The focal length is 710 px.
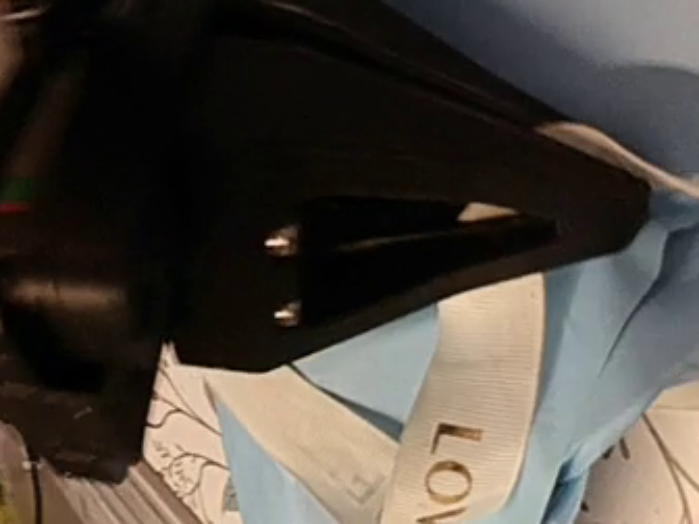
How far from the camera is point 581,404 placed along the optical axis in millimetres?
126

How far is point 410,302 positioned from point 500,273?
1.7 centimetres

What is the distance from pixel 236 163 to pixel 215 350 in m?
0.045

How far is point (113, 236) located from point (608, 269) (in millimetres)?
88

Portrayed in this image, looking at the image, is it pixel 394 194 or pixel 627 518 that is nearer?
pixel 394 194

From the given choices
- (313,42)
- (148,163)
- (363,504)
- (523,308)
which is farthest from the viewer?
(363,504)

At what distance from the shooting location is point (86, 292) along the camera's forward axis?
2.93 inches

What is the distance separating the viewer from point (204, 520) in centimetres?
32.0

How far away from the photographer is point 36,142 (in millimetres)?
82

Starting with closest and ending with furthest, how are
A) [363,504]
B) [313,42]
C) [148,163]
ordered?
[148,163] → [313,42] → [363,504]

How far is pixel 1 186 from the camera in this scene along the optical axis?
7.8cm

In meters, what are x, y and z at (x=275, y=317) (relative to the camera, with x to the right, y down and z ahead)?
(-0.012, 0.009, 0.118)

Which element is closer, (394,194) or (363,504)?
(394,194)

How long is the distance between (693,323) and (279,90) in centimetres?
7.8

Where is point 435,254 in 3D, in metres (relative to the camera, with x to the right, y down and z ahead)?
(0.015, -0.001, 0.123)

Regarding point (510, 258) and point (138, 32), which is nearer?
point (138, 32)

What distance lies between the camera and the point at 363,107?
96mm

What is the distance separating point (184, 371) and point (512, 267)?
20.8cm

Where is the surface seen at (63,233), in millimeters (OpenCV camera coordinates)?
(-32, -3, 75)

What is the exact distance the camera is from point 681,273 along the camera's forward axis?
11.9cm

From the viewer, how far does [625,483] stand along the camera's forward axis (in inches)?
5.80

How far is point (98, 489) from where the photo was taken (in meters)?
0.448

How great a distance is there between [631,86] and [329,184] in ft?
0.190
